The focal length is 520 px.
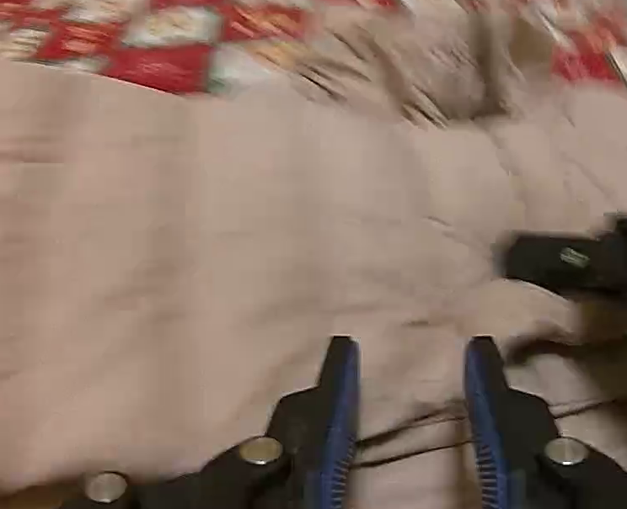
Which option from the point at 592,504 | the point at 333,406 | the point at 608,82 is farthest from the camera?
the point at 608,82

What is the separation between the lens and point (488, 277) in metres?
0.17

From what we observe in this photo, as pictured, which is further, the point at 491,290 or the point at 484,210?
the point at 484,210

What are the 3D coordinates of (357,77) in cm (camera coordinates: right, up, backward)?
(2.5, 10.7, -30.0)

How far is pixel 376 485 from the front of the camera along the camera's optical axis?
0.13 meters

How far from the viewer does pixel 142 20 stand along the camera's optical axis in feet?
1.47

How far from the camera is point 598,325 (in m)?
0.14

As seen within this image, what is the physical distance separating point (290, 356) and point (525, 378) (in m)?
0.07

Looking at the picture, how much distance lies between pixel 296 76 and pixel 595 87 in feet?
0.71

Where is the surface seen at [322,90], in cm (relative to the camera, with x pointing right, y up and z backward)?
(0.4, 9.9, -30.3)

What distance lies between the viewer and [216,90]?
1.108 ft

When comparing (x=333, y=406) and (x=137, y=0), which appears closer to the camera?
(x=333, y=406)

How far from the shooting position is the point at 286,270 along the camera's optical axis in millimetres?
161

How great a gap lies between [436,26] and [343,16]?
0.244ft

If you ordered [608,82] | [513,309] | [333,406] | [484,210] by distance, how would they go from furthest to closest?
1. [608,82]
2. [484,210]
3. [513,309]
4. [333,406]

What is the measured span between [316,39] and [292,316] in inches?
8.85

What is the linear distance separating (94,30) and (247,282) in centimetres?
40.0

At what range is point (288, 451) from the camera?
0.08m

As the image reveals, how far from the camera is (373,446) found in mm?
138

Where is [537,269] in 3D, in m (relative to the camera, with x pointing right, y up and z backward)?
(0.071, -0.006, -0.156)

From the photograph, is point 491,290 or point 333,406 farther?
point 491,290

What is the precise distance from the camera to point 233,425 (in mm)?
129

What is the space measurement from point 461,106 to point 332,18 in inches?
4.42
